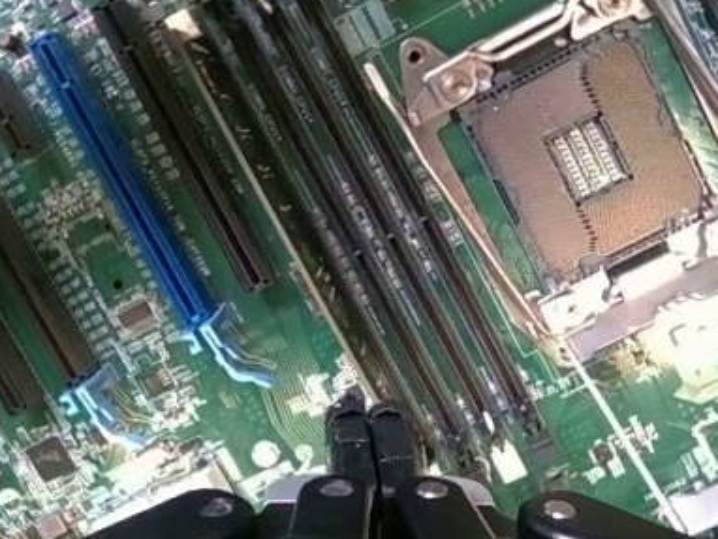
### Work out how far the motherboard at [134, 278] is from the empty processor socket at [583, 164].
0.132 meters.

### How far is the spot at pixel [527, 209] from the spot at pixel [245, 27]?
0.091 meters.

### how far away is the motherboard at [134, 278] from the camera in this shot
0.215 meters.

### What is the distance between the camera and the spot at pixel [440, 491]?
0.117 meters.

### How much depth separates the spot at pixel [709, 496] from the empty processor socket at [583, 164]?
0.039 meters.

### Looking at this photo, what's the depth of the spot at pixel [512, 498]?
0.225 meters.

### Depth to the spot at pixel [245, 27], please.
0.193 meters.

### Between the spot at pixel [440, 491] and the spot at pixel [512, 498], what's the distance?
0.117 meters.

